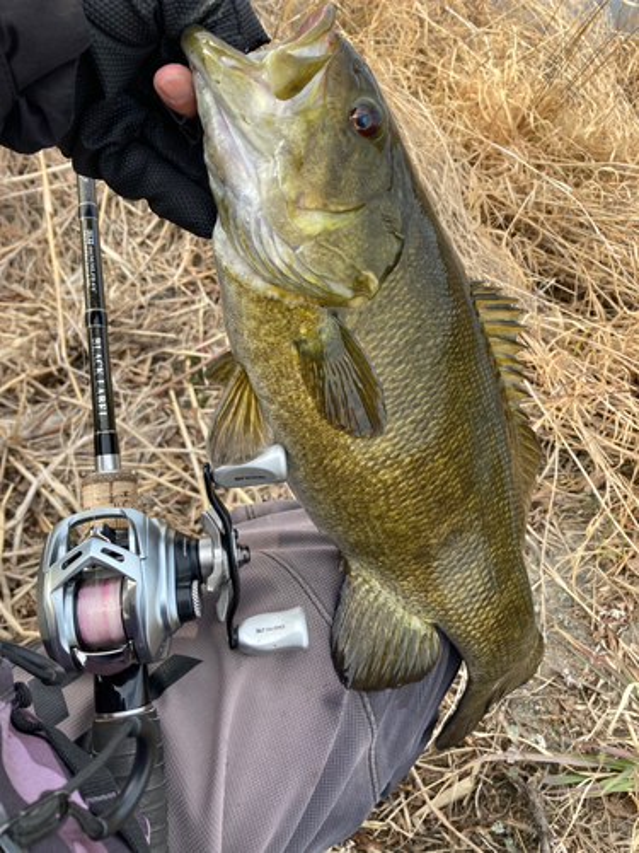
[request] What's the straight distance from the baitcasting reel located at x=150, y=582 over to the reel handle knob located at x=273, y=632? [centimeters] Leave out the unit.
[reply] 6.6
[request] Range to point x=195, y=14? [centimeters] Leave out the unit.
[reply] 33.1
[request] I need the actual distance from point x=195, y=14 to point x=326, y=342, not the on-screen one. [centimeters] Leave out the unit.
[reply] 14.3
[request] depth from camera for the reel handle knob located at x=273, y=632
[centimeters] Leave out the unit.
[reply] 34.3
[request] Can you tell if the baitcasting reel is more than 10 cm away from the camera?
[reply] Yes
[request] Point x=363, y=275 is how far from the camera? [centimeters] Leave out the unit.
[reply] 33.3
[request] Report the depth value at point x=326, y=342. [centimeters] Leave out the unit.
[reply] 33.8
